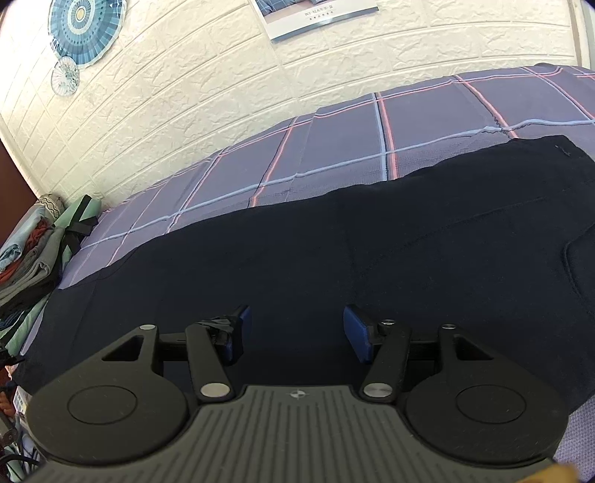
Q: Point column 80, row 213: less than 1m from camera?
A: yes
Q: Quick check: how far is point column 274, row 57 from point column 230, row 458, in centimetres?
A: 53
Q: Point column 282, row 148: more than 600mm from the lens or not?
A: no
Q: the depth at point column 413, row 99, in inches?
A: 14
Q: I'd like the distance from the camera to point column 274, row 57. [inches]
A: 16
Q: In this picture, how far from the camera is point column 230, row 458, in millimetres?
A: 35
